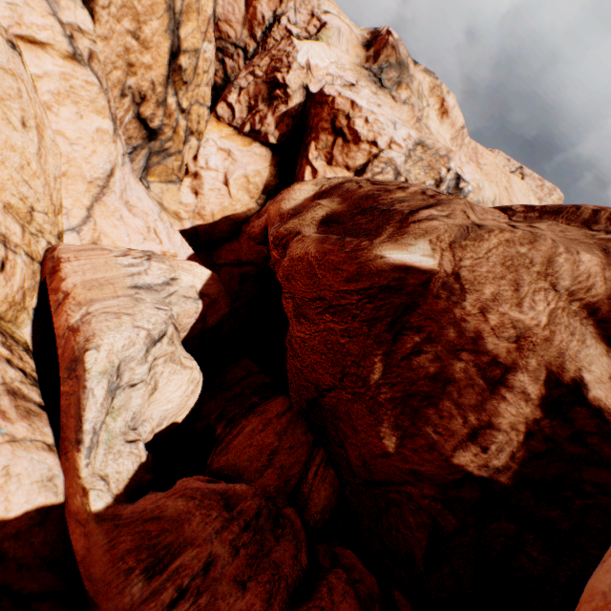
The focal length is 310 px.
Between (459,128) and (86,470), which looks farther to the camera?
(459,128)

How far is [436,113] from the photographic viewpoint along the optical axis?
37.5 metres

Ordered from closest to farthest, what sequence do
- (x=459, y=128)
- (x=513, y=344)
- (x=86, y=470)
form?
(x=86, y=470) → (x=513, y=344) → (x=459, y=128)

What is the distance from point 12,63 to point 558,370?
1880 cm

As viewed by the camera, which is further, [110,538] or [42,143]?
[42,143]

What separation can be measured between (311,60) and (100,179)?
24.0 m

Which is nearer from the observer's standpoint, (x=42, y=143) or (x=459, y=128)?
(x=42, y=143)

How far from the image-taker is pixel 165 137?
22.8 meters

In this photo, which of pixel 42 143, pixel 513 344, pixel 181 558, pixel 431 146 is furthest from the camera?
pixel 431 146

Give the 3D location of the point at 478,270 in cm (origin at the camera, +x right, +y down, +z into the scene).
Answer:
(489, -98, 862)

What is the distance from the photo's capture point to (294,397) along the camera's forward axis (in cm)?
1453

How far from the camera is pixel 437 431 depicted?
8859 mm

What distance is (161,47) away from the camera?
59.4 ft

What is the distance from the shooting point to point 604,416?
7594 millimetres

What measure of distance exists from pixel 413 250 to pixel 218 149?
78.9 ft

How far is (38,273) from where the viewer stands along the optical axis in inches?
427

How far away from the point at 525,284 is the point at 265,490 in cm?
1257

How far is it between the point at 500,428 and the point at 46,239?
54.0 ft

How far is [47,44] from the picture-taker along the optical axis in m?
12.0

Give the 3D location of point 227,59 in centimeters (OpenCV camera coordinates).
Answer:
(-852, -2693, 3347)

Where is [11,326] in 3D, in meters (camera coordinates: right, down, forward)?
(-9.23, 0.68, 9.60)

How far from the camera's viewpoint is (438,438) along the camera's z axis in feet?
29.1

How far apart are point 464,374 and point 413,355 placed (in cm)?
141
